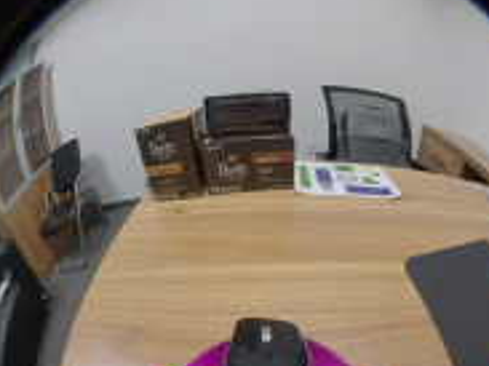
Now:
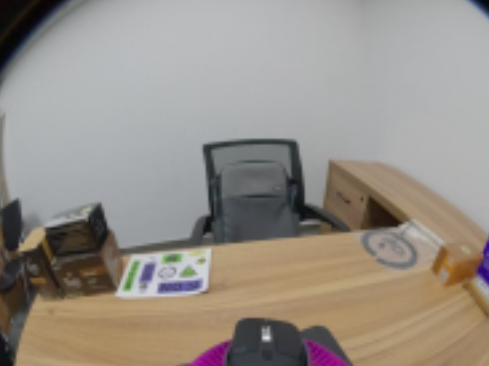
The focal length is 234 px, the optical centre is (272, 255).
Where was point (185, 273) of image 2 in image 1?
[367, 181]
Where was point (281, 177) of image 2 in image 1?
[399, 128]
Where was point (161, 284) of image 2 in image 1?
[347, 186]
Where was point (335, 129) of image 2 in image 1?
[421, 98]
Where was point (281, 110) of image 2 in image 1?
[375, 72]
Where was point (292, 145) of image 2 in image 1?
[399, 103]
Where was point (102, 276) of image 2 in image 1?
[284, 165]
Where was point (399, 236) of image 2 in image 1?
out of view
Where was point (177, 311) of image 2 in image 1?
[380, 209]
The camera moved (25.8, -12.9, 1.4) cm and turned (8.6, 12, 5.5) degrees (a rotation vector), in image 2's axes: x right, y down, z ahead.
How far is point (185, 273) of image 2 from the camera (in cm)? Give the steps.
Match in image 1: (367, 181)
Lens distortion: too large to triangulate
Depth: about 45.0 cm
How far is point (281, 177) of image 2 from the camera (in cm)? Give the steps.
Match in image 1: (399, 128)
Lens distortion: too large to triangulate
Depth: about 89.3 cm
